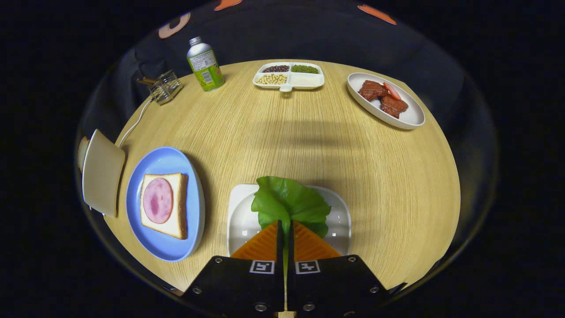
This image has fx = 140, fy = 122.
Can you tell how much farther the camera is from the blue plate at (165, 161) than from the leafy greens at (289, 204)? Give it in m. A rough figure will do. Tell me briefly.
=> Around 0.04 meters deeper.
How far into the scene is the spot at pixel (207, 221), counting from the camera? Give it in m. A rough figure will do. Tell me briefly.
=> 0.16 meters, roughly.
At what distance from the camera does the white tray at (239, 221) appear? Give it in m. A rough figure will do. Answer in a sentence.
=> The camera is 0.16 meters from the white tray at (239, 221).
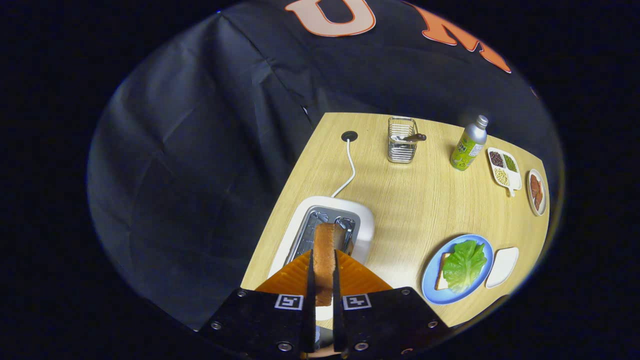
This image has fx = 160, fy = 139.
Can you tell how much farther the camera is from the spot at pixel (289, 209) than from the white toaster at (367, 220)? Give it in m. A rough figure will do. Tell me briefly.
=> Around 0.24 meters deeper.
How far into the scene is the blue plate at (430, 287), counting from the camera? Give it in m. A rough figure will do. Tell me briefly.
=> 0.23 meters, roughly.
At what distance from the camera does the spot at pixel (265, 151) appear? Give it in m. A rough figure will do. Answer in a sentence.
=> The camera is 0.82 meters from the spot at pixel (265, 151).
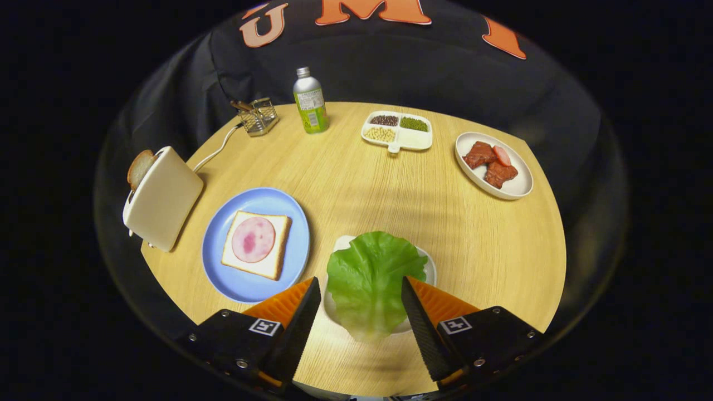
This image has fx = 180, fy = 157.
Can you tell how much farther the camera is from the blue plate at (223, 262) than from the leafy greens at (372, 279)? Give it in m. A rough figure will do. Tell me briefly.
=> Around 0.07 meters deeper.
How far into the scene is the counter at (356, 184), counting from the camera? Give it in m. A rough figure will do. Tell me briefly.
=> 0.31 meters, roughly.
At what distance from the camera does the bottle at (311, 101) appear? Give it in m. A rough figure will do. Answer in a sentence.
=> The camera is 0.32 meters from the bottle at (311, 101).
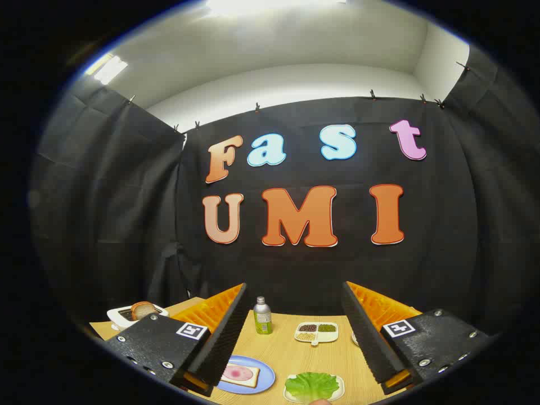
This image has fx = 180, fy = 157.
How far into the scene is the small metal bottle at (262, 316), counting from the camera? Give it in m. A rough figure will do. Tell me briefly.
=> 0.53 meters, roughly.
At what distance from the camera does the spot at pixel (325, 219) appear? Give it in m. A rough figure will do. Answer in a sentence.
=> The camera is 0.82 meters from the spot at pixel (325, 219).
